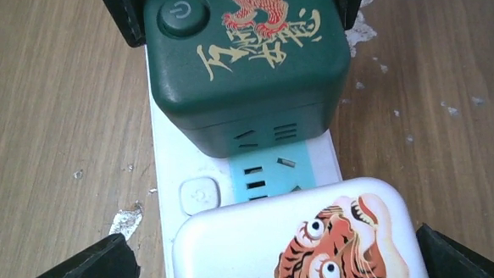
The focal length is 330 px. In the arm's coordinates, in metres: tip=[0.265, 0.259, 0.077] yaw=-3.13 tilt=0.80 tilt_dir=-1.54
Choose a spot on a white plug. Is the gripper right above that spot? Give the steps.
White plug: pixel (313, 273)
Where the gripper would land: (274, 251)
Offset right in the image ≈ 0.009 m
Offset up in the image ≈ -0.005 m
Image right, in the arm's axes = (cos(yaw), sin(yaw)) = (cos(-3.13), sin(-3.13)) = (-1.000, -0.012)
Image up, in the arm's axes = (-sin(yaw), cos(yaw)) = (0.012, -1.000)
Move = offset right × image right + offset up × image up = 0.009 × (-1.000, -0.012) + (-0.005) × (0.012, -1.000) = (-0.009, 0.005) m
Target = tip + move = (0.265, 0.259) + (-0.009, 0.005) = (0.256, 0.264) m
Distance to move = √((-0.009)² + 0.005²) = 0.010 m
Lined up (within 0.02 m)? 0.010 < 0.02, so yes
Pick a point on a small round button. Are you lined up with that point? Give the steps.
Small round button: pixel (199, 194)
Where the gripper would land: (274, 251)
Offset right in the image ≈ -0.032 m
Offset up in the image ≈ 0.022 m
Image right, in the arm's axes = (cos(yaw), sin(yaw)) = (cos(-3.13), sin(-3.13)) = (-1.000, -0.012)
Image up, in the arm's axes = (-sin(yaw), cos(yaw)) = (0.012, -1.000)
Move = offset right × image right + offset up × image up = -0.032 × (-1.000, -0.012) + 0.022 × (0.012, -1.000) = (0.032, -0.022) m
Target = tip + move = (0.265, 0.259) + (0.032, -0.022) = (0.297, 0.237) m
Distance to move = √(0.032² + (-0.022)²) = 0.039 m
Lined up (within 0.02 m)? 0.039 ≥ 0.02, so no
